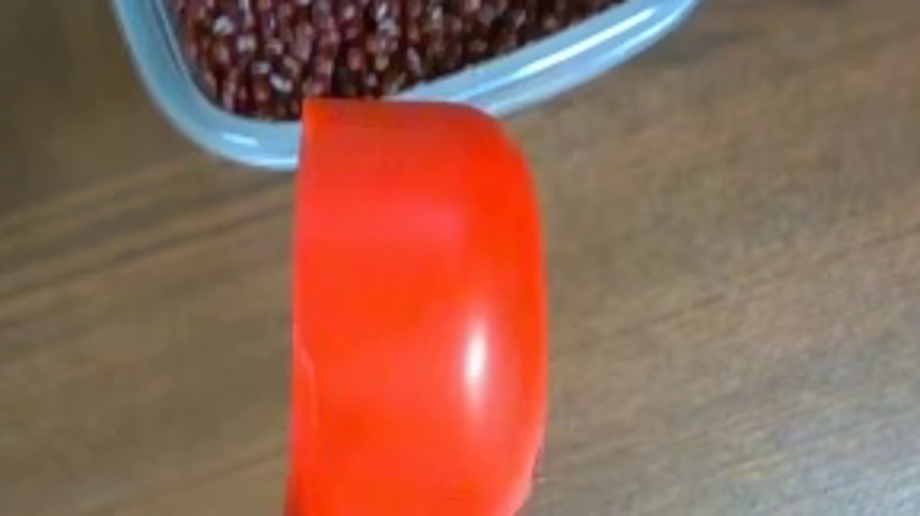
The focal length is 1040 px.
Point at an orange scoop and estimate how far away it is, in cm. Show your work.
Pixel: (415, 240)
Edge pixels: (295, 324), (543, 330)
Size in pixels = √((543 - 295)² + (330 - 324)²) = 248 px
Actual size ≈ 2.3 cm
Depth = focal length × actual size / size in pixels = 1040 × 2.3 / 248 = 9.6 cm
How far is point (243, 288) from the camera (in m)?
0.331
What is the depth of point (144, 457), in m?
0.325
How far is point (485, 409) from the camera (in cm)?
9.4
